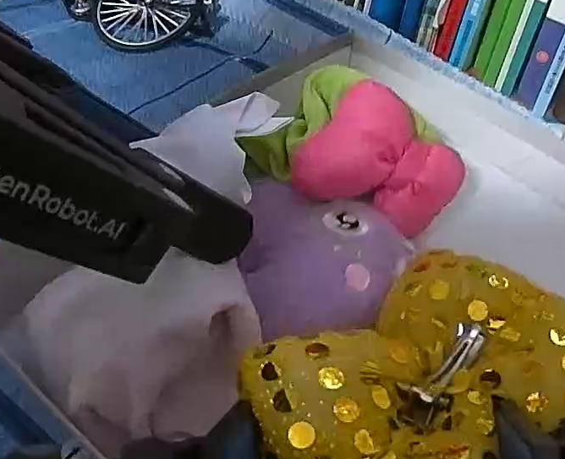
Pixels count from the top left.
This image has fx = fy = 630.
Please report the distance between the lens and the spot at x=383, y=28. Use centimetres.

32 centimetres

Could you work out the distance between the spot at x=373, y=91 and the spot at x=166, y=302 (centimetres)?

10 centimetres

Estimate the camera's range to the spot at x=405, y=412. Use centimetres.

13 centimetres

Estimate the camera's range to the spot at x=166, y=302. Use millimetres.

168 millimetres

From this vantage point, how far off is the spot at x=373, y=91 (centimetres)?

21 centimetres

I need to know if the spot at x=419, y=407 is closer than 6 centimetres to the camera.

No

